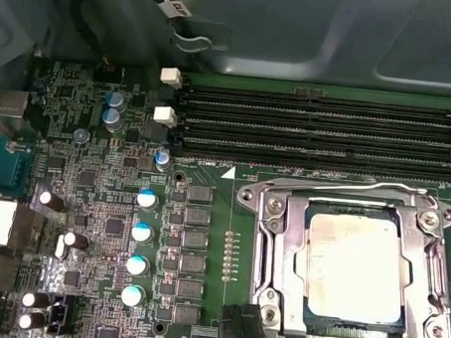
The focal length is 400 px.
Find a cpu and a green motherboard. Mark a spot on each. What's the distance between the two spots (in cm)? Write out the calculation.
Cpu: pixel (352, 268), depth ≈ 16.7 cm
Green motherboard: pixel (88, 183), depth ≈ 18.4 cm
Difference across the image ≈ 12.3 cm
Depth difference = 18.4 - 16.7 = 1.7 cm
Total distance = √(difference across the image² + depth difference²) = √(12.3² + 1.7²) = 12.4 cm
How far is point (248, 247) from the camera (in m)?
0.18
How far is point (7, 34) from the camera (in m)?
0.14
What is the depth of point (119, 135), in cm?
19.2
